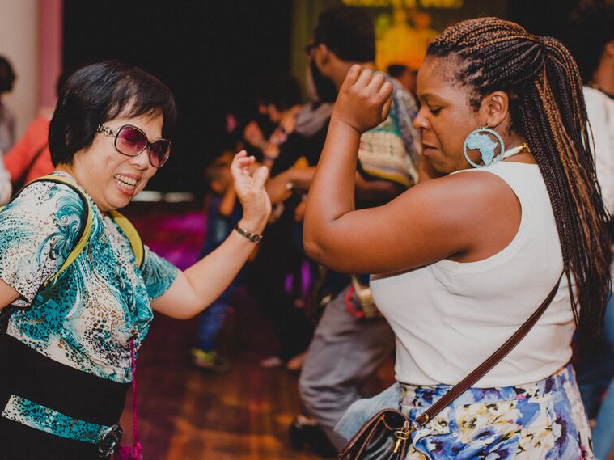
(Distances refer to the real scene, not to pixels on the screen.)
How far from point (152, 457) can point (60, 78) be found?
1.87m

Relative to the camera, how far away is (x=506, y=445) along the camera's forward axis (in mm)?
1466

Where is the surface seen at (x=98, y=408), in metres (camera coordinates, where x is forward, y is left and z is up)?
(1.55, 0.45, -0.39)

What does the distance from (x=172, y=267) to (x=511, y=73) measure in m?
1.00

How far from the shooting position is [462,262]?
1.41 metres

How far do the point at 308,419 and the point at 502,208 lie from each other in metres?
2.63

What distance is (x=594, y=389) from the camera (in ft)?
11.5

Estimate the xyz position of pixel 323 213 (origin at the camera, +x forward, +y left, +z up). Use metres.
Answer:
(1.43, -0.03, 0.03)

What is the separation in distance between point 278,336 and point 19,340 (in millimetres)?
3653

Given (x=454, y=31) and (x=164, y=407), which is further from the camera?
(x=164, y=407)

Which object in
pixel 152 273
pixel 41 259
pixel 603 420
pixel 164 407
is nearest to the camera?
pixel 41 259

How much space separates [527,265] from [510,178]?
17cm

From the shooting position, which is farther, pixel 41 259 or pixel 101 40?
pixel 101 40

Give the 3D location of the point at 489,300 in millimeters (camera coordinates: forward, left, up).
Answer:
(1425, -353, -136)

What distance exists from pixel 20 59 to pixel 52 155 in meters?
6.02

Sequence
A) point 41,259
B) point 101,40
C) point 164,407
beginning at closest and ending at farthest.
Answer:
point 41,259
point 164,407
point 101,40

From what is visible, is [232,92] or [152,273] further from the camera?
[232,92]

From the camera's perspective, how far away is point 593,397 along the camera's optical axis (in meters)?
3.52

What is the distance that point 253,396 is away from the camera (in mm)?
4481

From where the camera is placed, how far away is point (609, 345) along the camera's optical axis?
325cm

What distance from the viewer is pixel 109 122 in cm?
159

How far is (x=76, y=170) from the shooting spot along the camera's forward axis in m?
1.61

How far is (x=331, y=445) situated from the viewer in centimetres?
367
